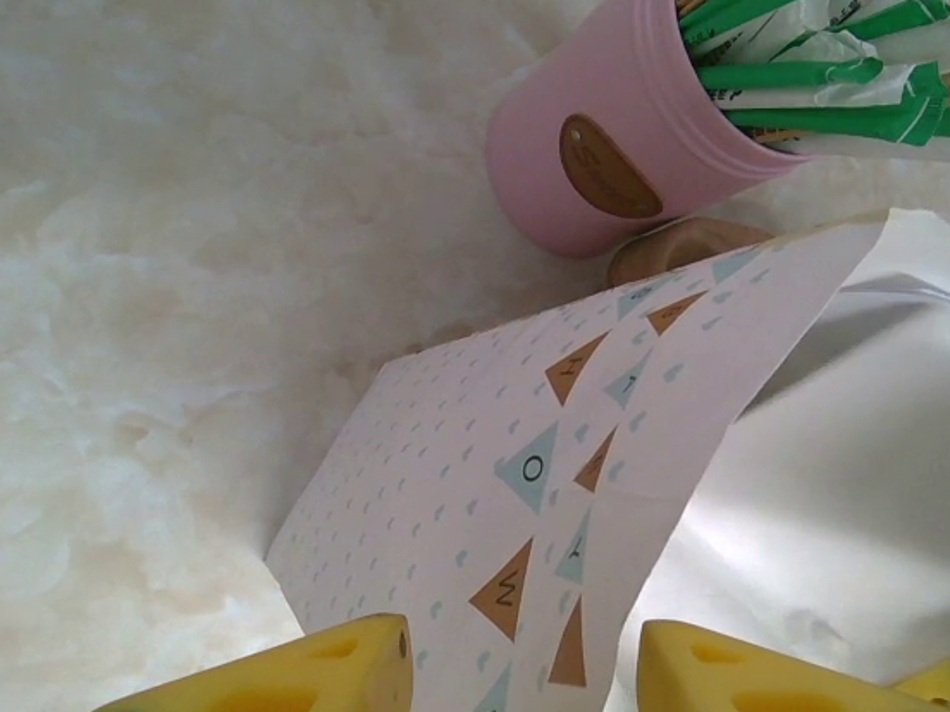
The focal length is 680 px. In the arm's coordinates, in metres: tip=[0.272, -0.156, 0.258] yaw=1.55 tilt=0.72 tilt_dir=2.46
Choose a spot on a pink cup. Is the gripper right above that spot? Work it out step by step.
Pink cup: at (610, 147)
Spot straight below the gripper: (270, 522)
Offset right in the image ≈ 0.115 m
Offset up in the image ≈ 0.160 m
Image right, in the arm's axes = (cos(yaw), sin(yaw)) = (cos(1.55), sin(1.55)) = (0.021, 1.000)
Image up, in the arm's axes = (-sin(yaw), cos(yaw)) = (-1.000, 0.021)
Move = offset right * image right + offset up * image up = 0.115 * (0.021, 1.000) + 0.160 * (-1.000, 0.021) = (-0.158, 0.118) m
Target = tip + move = (0.272, -0.156) + (-0.158, 0.118) = (0.114, -0.038) m
Length of the move = sqrt((-0.158)^2 + 0.118^2) = 0.197 m
Lined up (within 0.02 m)? 0.197 >= 0.02, so no
